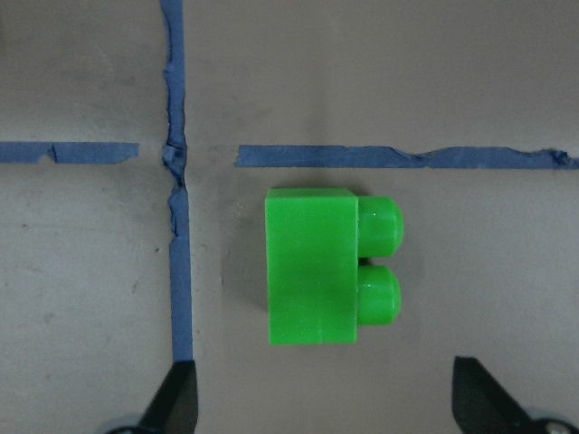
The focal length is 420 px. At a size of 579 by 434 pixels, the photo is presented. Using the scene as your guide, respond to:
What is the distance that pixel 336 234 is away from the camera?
16.9cm

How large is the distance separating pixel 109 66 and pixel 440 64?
14.8cm

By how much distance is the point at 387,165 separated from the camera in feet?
0.643

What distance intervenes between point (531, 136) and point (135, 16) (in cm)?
18.7

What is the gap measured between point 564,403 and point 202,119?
0.234m

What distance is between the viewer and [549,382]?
216 mm

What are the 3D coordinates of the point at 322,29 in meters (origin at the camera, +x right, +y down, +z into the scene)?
(0.014, -0.083, 0.186)

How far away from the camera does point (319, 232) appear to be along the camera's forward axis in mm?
169

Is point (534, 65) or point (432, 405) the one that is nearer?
point (534, 65)

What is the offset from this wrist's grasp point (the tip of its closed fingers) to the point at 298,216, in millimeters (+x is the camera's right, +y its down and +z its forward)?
(-9, -58, 7)

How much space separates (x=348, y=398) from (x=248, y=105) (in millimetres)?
155

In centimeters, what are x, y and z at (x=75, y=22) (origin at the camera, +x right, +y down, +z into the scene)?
(-9.5, -8.6, 18.5)

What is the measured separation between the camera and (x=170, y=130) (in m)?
0.193

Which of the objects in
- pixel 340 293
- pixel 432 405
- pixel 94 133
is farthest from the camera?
pixel 432 405

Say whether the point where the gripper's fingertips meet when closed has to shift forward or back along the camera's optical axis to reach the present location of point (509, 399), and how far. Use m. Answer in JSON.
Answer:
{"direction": "back", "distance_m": 0.044}

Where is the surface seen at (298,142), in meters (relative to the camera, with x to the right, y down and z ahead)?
(0.003, -0.034, 0.194)

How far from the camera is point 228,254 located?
0.668 ft

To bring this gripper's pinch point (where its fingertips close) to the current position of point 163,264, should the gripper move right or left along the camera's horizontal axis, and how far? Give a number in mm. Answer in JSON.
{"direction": "left", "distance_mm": 74}

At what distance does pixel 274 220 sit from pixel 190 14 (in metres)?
0.099

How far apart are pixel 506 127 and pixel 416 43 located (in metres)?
0.057

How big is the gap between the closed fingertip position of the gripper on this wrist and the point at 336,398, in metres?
0.068

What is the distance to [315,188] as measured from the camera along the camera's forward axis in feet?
0.649

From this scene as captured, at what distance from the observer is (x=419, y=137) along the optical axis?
0.194 meters

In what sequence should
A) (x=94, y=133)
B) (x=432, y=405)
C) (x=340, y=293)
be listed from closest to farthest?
(x=340, y=293) → (x=94, y=133) → (x=432, y=405)

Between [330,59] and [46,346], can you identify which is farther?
[46,346]

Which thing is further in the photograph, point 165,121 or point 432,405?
point 432,405

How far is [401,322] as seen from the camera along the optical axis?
0.210m
